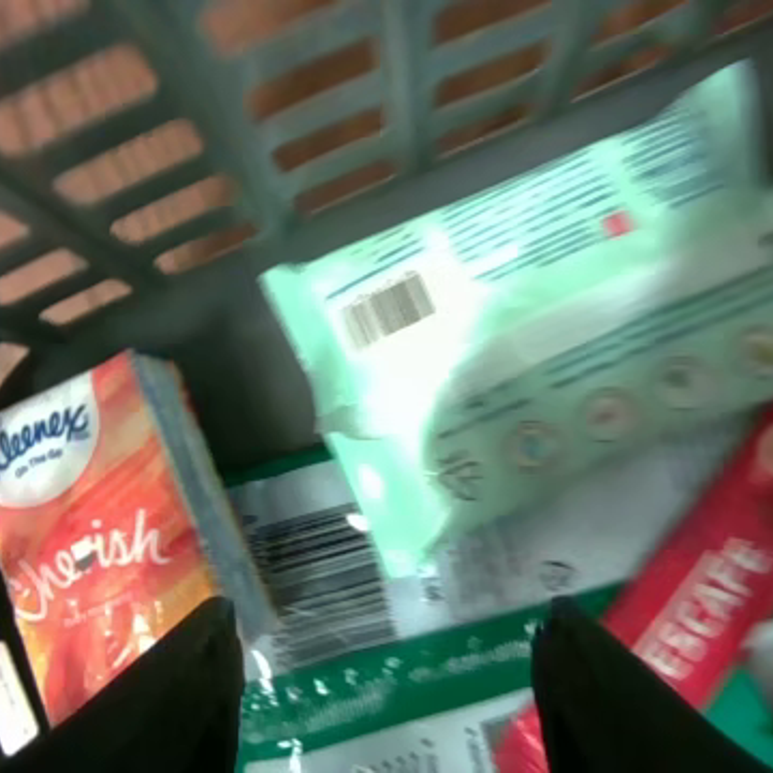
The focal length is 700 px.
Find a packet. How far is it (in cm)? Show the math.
Pixel: (91, 490)
Edge pixels: (3, 574), (217, 485)
Size in pixels = sqrt((217 - 3)**2 + (574 - 485)**2) = 232 px
Actual size ~ 5.1 cm
Distance = focal length * actual size / size in pixels = 700 * 5.1 / 232 = 15.4 cm
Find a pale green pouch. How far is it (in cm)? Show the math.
Pixel: (610, 301)
Edge pixels: (508, 184), (625, 447)
Size in pixels = sqrt((625 - 508)**2 + (447 - 184)**2) = 288 px
Actual size ~ 7.0 cm
Distance = focal length * actual size / size in pixels = 700 * 7.0 / 288 = 17.0 cm
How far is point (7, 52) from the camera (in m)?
0.088
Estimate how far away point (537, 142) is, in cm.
17.5
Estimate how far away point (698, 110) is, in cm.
17.5
